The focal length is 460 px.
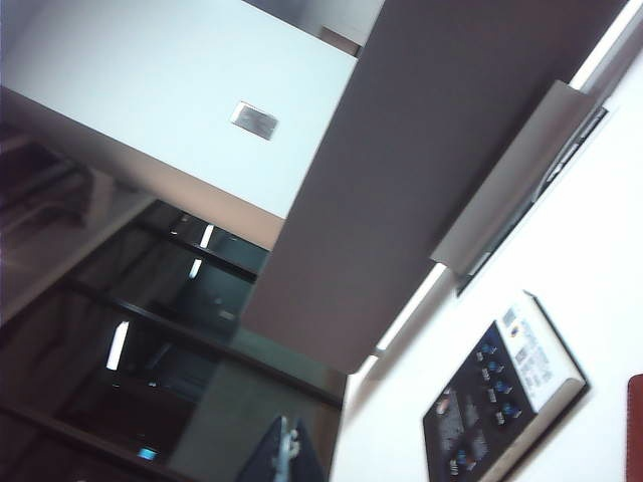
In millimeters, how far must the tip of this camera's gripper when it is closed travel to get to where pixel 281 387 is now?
3927

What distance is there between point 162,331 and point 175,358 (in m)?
0.279

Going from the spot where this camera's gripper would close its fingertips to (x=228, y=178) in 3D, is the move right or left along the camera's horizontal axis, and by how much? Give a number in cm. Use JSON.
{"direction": "left", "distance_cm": 48.7}

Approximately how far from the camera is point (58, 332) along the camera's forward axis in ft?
11.851

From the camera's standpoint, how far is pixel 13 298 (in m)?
3.074

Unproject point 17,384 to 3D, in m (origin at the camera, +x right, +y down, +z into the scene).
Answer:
(-2.156, 1.006, 3.184)

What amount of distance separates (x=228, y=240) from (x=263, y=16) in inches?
110.66

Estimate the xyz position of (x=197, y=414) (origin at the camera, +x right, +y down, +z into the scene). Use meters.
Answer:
(-0.975, 1.312, 3.447)

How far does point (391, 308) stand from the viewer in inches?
39.25

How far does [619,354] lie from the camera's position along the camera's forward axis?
0.407m

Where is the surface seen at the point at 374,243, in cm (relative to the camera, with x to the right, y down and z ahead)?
(9.4, 0.8, 91.6)

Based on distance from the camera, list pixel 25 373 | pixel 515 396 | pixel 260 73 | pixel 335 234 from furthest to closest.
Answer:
pixel 25 373, pixel 260 73, pixel 335 234, pixel 515 396

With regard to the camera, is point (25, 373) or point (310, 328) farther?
point (25, 373)

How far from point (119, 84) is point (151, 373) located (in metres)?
2.350

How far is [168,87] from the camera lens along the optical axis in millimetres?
2295

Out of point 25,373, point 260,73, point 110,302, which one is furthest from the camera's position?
point 110,302

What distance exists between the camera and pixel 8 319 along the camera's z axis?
2966 mm

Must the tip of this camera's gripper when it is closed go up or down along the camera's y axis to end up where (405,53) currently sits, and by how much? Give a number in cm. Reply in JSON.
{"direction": "up", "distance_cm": 33.0}

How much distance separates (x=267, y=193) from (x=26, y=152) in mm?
2492

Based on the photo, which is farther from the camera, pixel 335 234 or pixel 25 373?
pixel 25 373

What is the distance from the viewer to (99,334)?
383.0 centimetres

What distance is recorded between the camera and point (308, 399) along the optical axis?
3.801 m

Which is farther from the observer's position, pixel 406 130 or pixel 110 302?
pixel 110 302

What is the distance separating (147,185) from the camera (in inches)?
110.29

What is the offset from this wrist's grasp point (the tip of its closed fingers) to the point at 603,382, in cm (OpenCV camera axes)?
(25.6, 9.0, 31.5)

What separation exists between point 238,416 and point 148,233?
215.0 centimetres

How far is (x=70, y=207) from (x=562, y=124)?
411.5 centimetres
